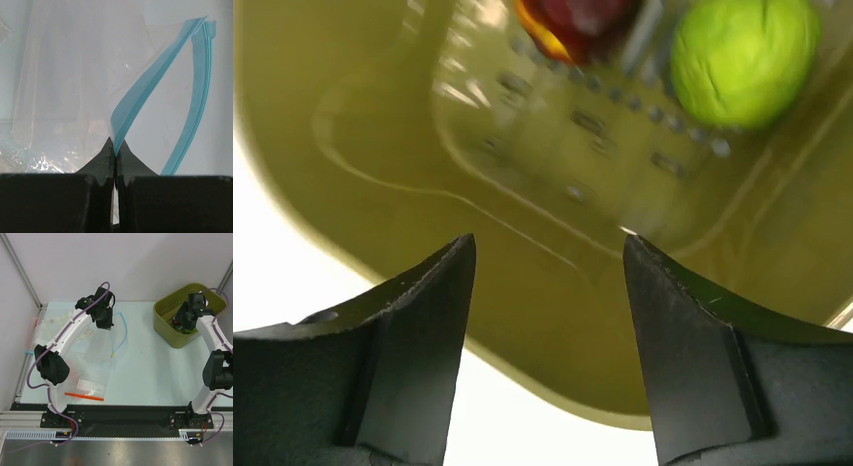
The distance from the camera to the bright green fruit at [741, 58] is 19.9 cm.
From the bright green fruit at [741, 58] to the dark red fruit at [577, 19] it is 9.3 cm.
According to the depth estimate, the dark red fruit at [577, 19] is 21.6 cm from the camera.
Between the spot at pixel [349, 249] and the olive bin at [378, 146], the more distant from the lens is the olive bin at [378, 146].
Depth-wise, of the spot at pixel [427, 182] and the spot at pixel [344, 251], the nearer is the spot at pixel [344, 251].
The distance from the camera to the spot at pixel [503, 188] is 29.0 cm.
